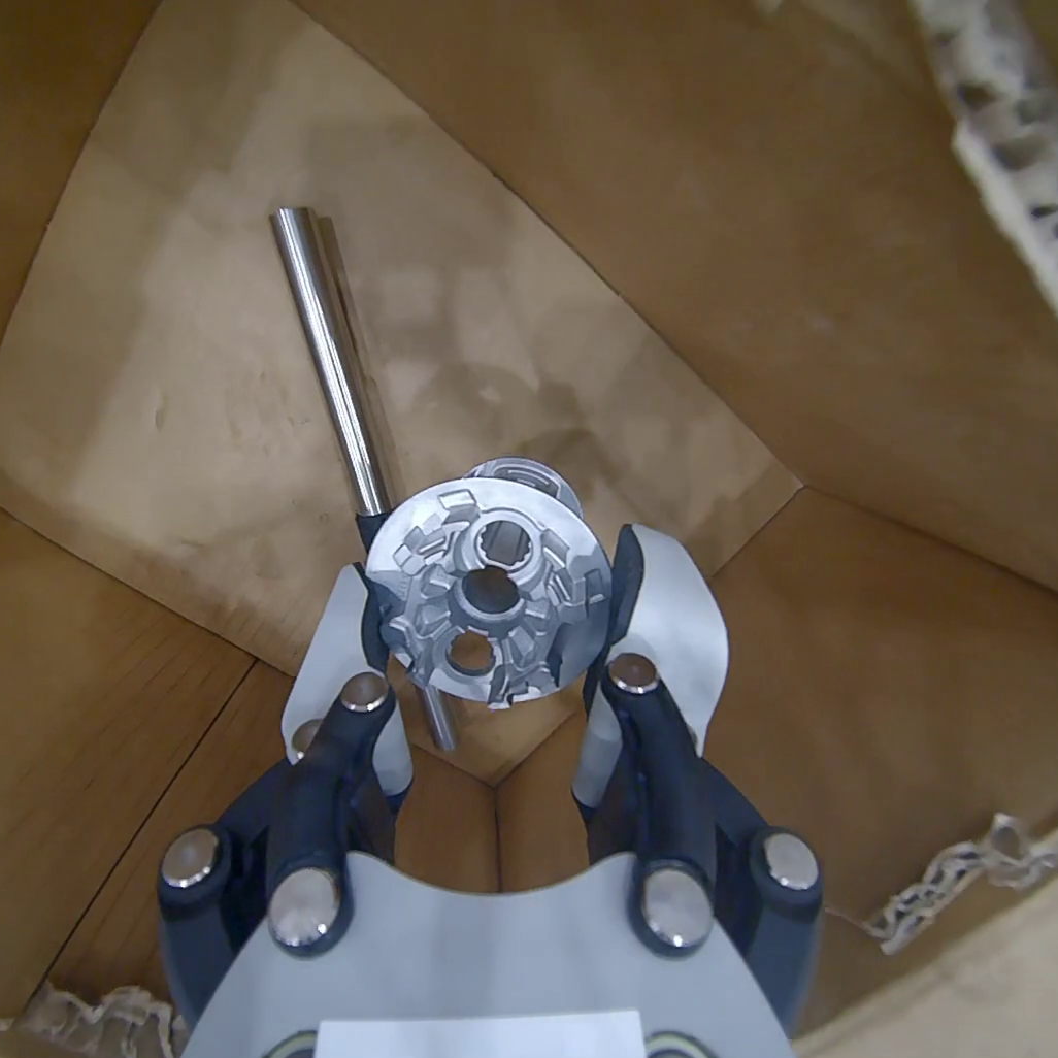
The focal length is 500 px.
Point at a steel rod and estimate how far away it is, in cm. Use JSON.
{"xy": [334, 351], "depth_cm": 16.8}
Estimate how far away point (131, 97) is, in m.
0.143
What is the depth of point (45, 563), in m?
0.190
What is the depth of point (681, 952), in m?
0.053
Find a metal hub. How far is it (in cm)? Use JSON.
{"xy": [487, 601], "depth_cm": 10.3}
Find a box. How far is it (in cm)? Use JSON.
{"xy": [901, 258], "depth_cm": 6.2}
